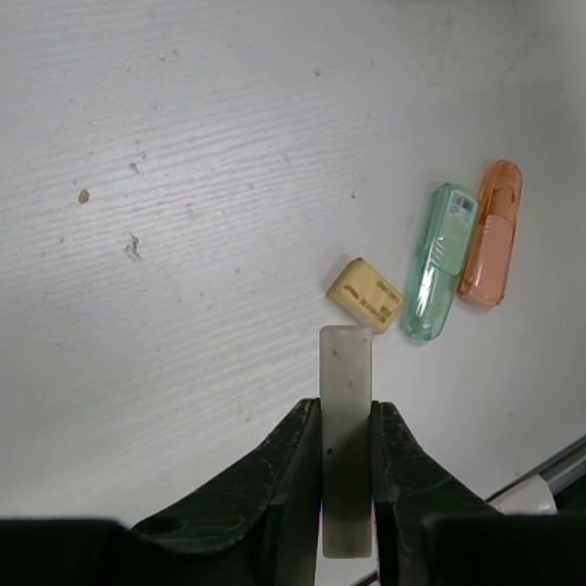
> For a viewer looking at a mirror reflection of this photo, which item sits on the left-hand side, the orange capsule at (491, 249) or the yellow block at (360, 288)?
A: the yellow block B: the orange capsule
B
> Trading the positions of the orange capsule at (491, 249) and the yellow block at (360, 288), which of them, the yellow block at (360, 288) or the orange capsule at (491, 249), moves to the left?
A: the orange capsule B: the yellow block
A
